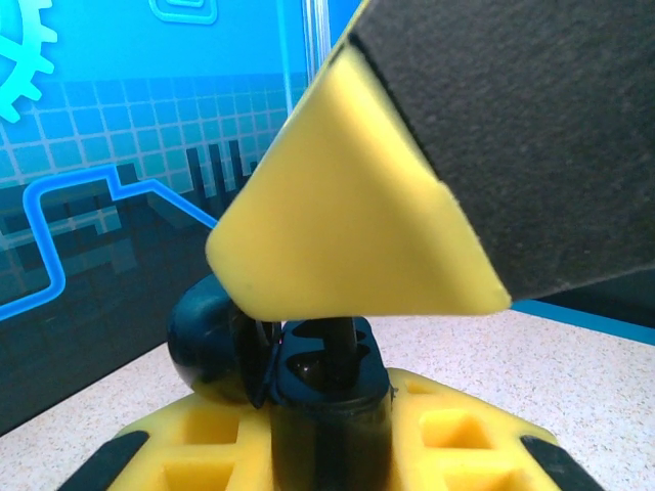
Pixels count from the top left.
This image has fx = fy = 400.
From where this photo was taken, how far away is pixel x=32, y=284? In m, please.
0.495
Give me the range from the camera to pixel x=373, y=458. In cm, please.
6.2
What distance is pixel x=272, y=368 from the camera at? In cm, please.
7.3
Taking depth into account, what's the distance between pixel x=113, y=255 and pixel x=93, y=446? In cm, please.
24.8
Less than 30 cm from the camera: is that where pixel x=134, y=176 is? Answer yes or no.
No.
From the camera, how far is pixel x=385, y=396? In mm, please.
63
